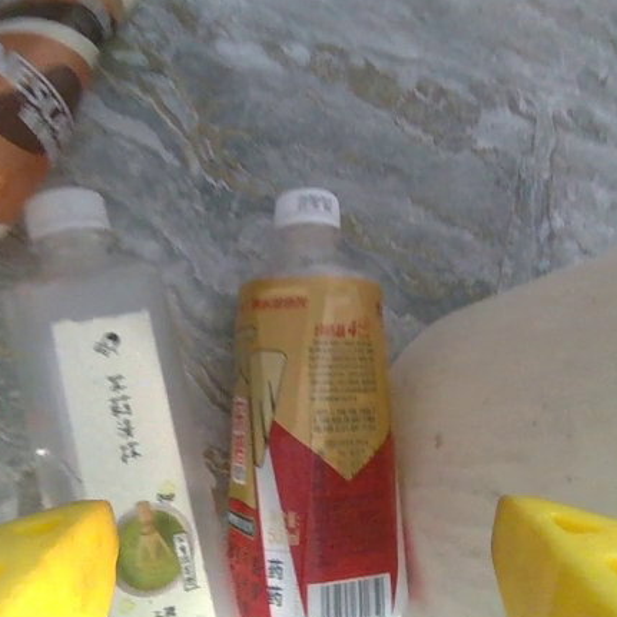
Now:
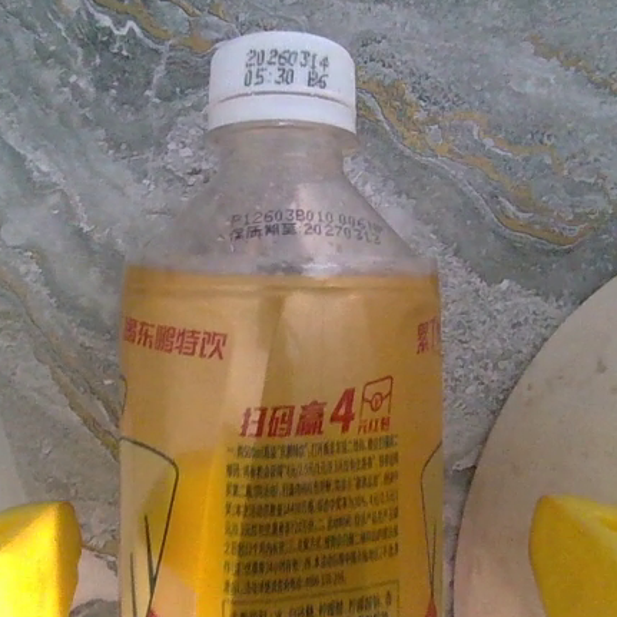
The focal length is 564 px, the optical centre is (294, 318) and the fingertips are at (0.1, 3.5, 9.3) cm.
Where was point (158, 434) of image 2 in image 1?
[275, 343]
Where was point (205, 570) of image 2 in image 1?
[301, 393]
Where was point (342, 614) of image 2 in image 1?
[356, 415]
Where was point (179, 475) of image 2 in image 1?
[287, 357]
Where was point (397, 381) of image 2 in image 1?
[370, 320]
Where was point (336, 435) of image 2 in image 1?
[350, 338]
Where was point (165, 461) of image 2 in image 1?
[279, 353]
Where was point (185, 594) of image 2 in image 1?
[291, 407]
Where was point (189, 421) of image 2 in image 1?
[290, 334]
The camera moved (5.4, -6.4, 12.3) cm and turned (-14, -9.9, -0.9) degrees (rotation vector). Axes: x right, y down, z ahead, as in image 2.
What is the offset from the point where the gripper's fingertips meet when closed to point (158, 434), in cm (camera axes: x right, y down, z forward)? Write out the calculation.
Same point in image 1: (275, 343)
Lens distortion: small
With the camera's turn undone = (275, 343) rotated by (14, 9.9, 0.9) degrees = (375, 203)
Shift in y = 203 - 434 = -231 px
Pixels from centre = 203 - 318 = -115 px
Depth = (focal length × move down - pixels from centre × move ahead) / shift = (564 × (-6.4) - (-115) × 12.3) / (-231) = (-3609.6 - (-1414.5)) / (-231) = -2195.1 / (-231) = 9.5 cm
Right of the camera = (x - centre x) × depth / focal length = (158 - 294) × 9.5 / 564 = -2.3 cm
Down from the camera = (y - centre y) × depth / focal length = (434 - 318) × 9.5 / 564 = 2.0 cm
From the fingertips = (right, down, depth) - fingertips = (-2.3, 2.0, 9.5) - (0.1, 3.5, 9.3) = (-2.4, -1.5, 0.2) cm
Between the fingers? maybe
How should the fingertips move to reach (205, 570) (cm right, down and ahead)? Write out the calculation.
Same point in image 1: (301, 393)
Lens distortion: small
With the camera's turn undone = (301, 393) rotated by (14, 9.9, 0.9) degrees = (400, 255)
Shift in y = 255 - 570 = -315 px
Pixels from centre = 255 - 318 = -63 px
Depth = (focal length × move down - pixels from centre × move ahead) / shift = (564 × (-6.4) - (-63) × 12.3) / (-315) = (-3609.6 - (-774.9)) / (-315) = -2834.7 / (-315) = 9.0 cm
Right of the camera = (x - centre x) × depth / focal length = (205 - 294) × 9.0 / 564 = -1.4 cm
Down from the camera = (y - centre y) × depth / focal length = (570 - 318) × 9.0 / 564 = 4.0 cm
From the fingertips = (right, down, depth) - fingertips = (-1.4, 4.0, 9.0) - (0.1, 3.5, 9.3) = (-1.5, 0.5, -0.3) cm
Between the fingers? yes
